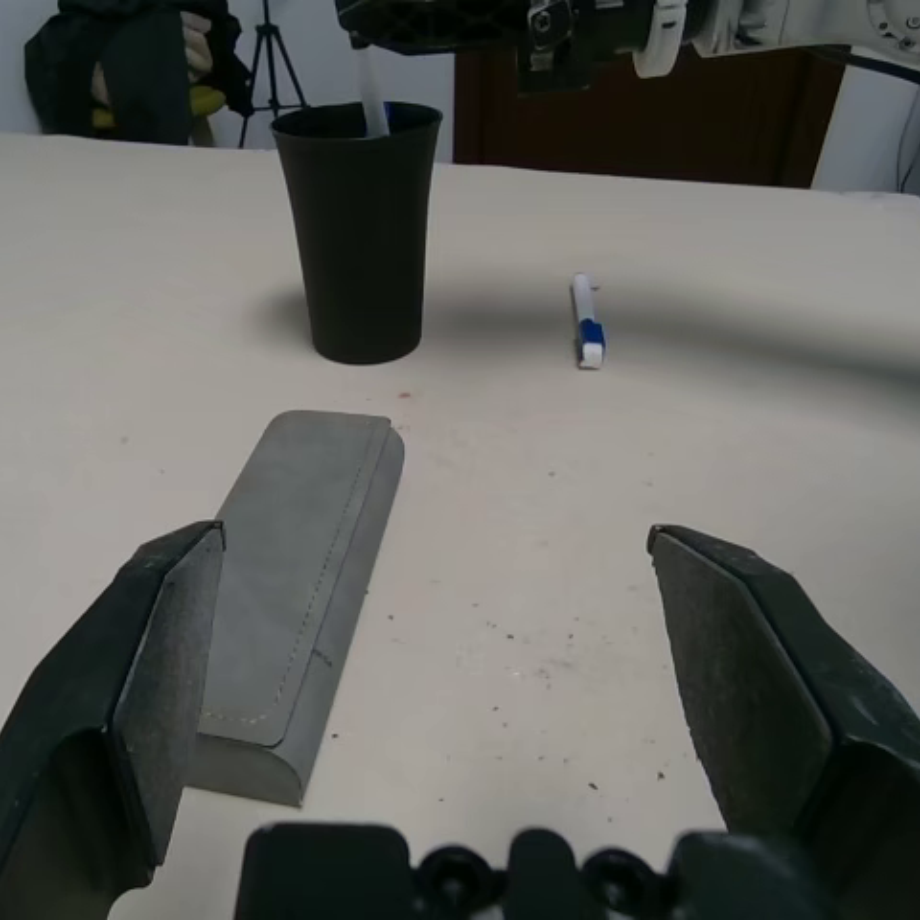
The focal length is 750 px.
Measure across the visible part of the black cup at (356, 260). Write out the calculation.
Real size ≈ 13.1 cm
Edges: (356, 104), (356, 363)
Size in the image = 363 - 104 = 259 px
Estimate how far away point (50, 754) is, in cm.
7.0
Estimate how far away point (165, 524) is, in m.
0.293
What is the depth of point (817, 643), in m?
0.081
